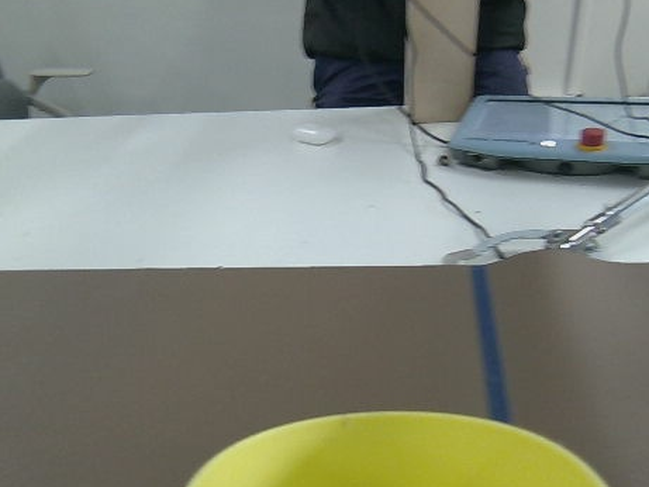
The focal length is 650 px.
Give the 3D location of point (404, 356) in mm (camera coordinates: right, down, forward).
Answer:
(43, 61, 351)

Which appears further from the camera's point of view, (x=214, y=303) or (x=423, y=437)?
(x=214, y=303)

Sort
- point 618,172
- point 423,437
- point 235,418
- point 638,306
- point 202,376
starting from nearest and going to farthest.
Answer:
point 423,437 < point 235,418 < point 202,376 < point 638,306 < point 618,172

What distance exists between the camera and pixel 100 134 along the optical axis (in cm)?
90.1

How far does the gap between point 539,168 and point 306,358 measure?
46.2 cm

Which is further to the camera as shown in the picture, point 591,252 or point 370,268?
point 591,252

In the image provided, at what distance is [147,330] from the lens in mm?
389

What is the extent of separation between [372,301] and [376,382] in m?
0.074

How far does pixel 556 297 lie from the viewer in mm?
388

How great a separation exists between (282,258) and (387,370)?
25.2 centimetres

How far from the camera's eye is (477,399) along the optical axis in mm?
317

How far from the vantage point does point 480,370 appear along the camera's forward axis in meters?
0.336

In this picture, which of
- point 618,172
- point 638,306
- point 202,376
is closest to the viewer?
point 202,376

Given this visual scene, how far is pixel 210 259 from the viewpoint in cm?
58.1

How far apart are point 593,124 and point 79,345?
0.627 meters

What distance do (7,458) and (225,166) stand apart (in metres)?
0.539

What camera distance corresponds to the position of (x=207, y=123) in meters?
0.922

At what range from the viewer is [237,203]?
2.339 feet

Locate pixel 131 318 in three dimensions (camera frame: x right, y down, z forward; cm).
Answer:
(-11.8, 4.6, 40.1)

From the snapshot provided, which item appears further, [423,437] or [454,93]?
[454,93]

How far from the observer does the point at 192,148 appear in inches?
33.93

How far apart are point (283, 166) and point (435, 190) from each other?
19.6 centimetres

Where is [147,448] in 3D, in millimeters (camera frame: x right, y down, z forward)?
(-83, 96, 305)
